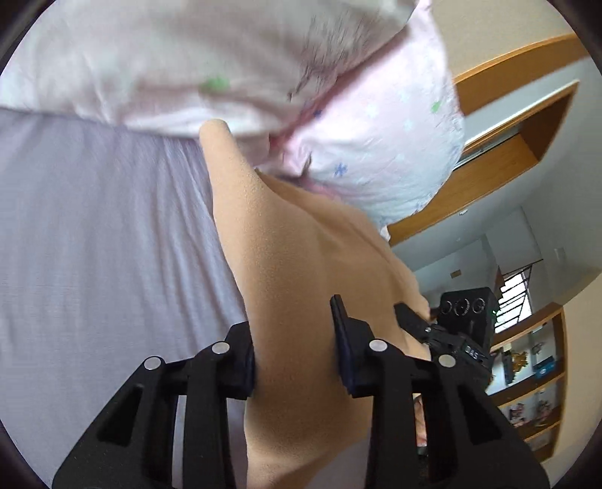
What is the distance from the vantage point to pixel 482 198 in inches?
52.91

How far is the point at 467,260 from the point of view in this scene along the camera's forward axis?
3.686 m

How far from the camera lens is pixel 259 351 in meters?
0.083

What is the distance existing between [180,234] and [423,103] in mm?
383

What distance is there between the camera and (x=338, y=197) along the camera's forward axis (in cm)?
46.5

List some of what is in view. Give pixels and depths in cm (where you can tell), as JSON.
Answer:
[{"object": "tan fleece garment", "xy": [301, 263]}, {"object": "pale pink pillow", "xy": [263, 75], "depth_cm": 17.1}, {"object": "lilac bed sheet", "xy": [94, 226]}]

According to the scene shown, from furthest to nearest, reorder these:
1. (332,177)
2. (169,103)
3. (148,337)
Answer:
(332,177) > (169,103) > (148,337)

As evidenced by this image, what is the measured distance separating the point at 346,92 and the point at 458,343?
1.093 ft

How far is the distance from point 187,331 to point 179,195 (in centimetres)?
10.9

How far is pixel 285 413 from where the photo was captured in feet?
0.244

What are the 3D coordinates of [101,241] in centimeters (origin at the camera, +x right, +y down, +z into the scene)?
(-12.0, -0.2, 10.3)

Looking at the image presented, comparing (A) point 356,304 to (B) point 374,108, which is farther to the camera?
(B) point 374,108

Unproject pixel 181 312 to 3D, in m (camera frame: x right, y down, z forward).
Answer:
(-0.076, 0.043, 0.131)

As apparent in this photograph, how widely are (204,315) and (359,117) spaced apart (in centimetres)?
30.9

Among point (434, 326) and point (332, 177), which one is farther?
point (332, 177)

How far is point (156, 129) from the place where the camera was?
6.42 inches

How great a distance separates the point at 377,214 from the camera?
529 mm

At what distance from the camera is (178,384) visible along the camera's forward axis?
64mm
